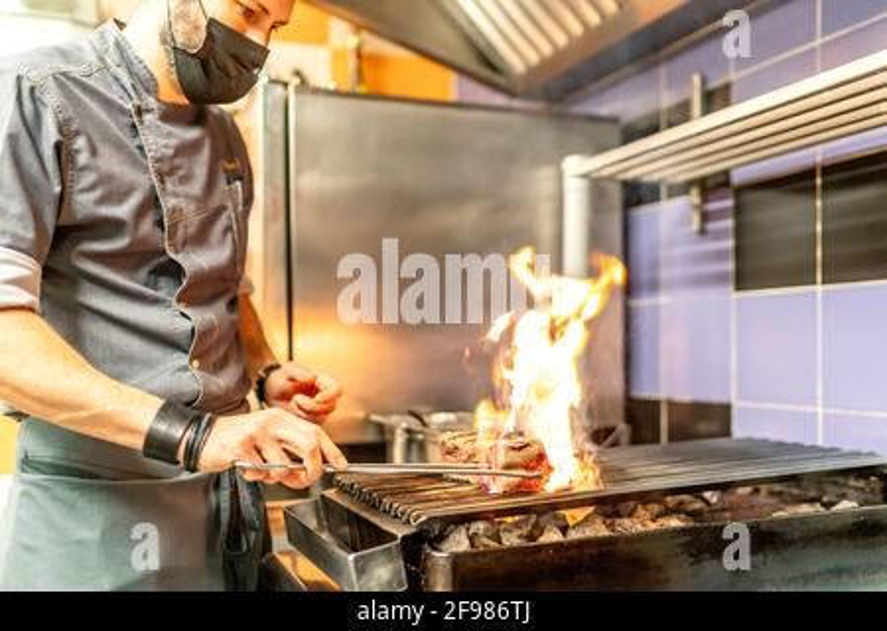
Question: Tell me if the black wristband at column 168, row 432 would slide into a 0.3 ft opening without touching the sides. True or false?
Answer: true

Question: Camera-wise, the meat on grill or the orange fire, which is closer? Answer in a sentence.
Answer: The nearer one is the meat on grill.

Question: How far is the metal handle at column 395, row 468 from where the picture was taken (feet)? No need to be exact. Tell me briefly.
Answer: Roughly 6 ft.

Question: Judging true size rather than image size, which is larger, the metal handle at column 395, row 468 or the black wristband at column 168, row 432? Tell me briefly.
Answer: The metal handle, I'd say.

